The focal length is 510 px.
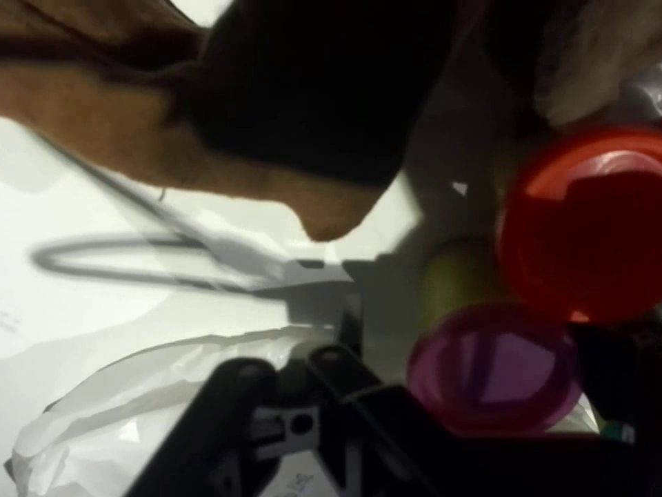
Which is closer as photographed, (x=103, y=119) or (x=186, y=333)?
(x=103, y=119)

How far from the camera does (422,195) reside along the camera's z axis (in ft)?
0.573

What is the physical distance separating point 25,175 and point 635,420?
0.199 metres

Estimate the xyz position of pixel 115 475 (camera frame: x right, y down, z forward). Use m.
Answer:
(-0.083, 0.088, 0.203)

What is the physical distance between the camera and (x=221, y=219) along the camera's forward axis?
189 mm

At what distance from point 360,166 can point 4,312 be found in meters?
0.181

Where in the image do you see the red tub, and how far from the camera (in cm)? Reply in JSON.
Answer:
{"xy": [605, 228], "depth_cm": 11.0}

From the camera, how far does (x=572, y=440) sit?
0.301ft

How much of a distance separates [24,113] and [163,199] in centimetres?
6.6

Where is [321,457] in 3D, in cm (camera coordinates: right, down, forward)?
(-0.2, 4.9, 12.0)

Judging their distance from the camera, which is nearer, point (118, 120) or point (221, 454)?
point (221, 454)

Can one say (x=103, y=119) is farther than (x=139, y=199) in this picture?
No

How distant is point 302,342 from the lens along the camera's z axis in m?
0.206

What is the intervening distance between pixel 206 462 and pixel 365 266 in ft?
0.375

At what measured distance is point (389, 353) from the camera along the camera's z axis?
215 millimetres

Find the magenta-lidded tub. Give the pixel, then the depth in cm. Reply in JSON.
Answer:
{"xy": [495, 372], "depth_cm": 13.1}

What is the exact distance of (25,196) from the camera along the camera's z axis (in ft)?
0.633

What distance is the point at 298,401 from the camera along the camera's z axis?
11.4 centimetres

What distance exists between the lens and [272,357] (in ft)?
0.664
